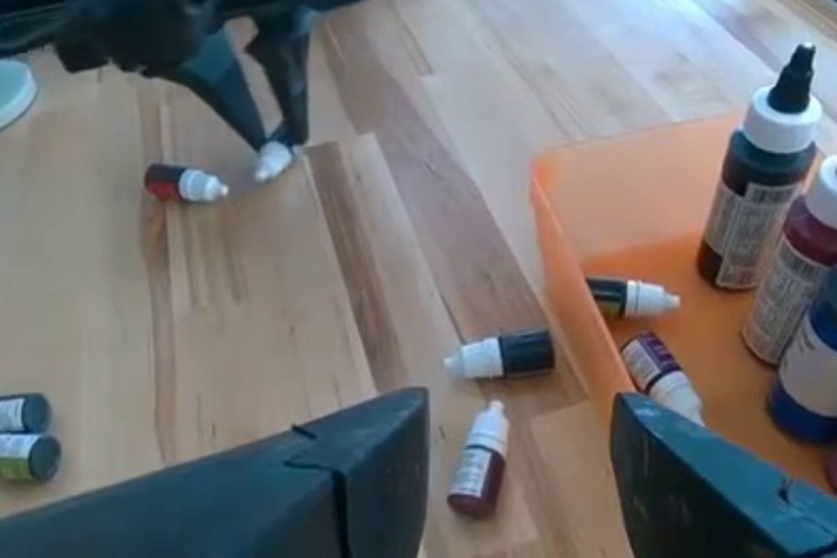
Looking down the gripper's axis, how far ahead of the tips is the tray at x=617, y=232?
24.9 centimetres
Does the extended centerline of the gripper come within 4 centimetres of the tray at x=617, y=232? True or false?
False
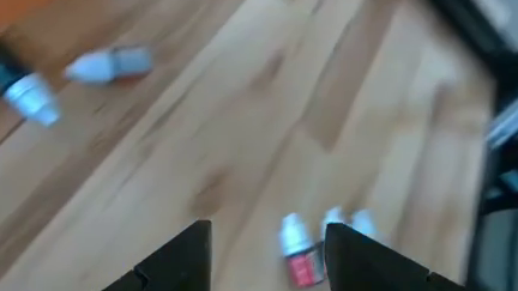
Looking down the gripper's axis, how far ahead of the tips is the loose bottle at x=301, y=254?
13.3 centimetres
